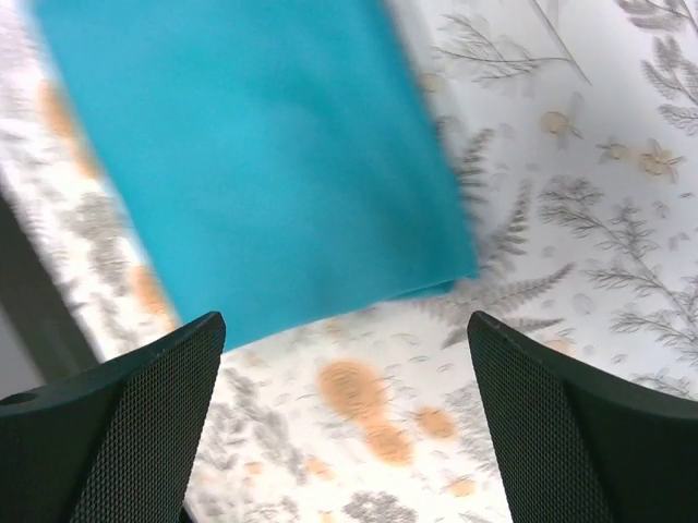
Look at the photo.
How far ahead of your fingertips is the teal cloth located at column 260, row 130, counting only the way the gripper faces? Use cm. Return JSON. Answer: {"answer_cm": 10.7}
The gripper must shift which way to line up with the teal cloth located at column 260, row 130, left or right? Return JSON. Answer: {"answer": "left"}
